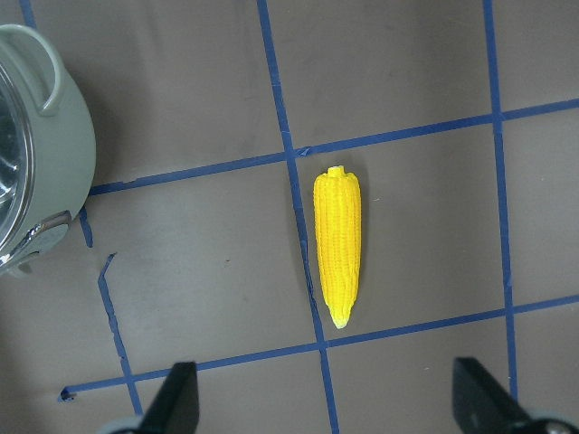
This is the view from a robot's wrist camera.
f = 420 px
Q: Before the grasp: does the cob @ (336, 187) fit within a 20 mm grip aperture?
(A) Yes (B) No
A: B
